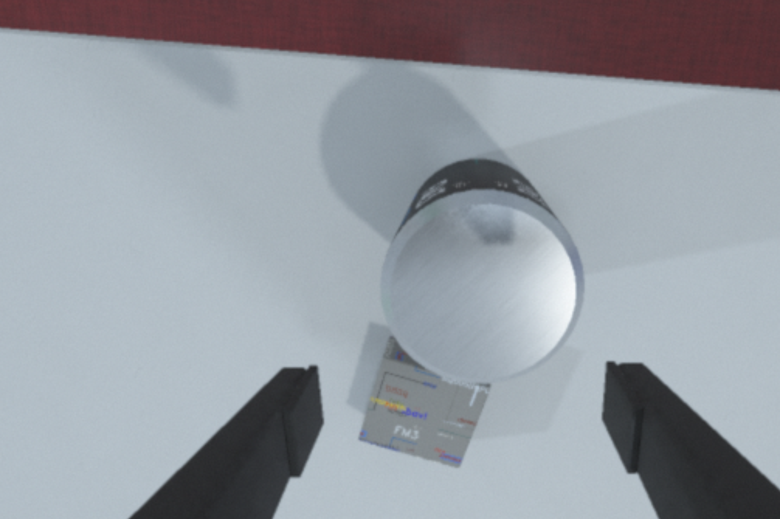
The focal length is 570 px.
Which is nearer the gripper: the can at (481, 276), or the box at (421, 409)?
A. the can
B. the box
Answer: A.
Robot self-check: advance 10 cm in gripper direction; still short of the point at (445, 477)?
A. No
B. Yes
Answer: B.
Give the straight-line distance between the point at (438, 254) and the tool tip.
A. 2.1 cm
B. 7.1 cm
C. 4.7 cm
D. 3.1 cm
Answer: B.
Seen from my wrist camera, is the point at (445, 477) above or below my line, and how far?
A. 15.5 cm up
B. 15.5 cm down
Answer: B.
